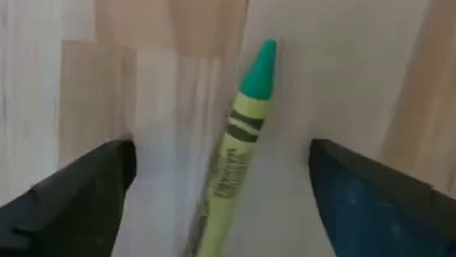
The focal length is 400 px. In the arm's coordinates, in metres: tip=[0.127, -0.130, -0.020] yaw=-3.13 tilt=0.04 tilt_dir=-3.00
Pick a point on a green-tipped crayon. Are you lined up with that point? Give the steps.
Green-tipped crayon: pixel (230, 168)
Going straight down, the gripper lands at: (218, 156)
Gap right in the image ~ 0.001 m
Gap up in the image ~ 0.003 m
Image right, in the arm's axes = (cos(yaw), sin(yaw)) = (cos(-3.13), sin(-3.13)) = (-1.000, -0.012)
Image up, in the arm's axes = (-sin(yaw), cos(yaw)) = (0.012, -1.000)
Move = gap right * image right + gap up * image up = 0.001 * (-1.000, -0.012) + 0.003 * (0.012, -1.000) = (-0.001, -0.003) m
Goal = tip + move = (0.127, -0.130) + (-0.001, -0.003) = (0.126, -0.133) m
Length of the move = sqrt((-0.001)**2 + (-0.003)**2) = 0.003 m
Lined up (within 0.02 m)? 0.003 < 0.02, so yes
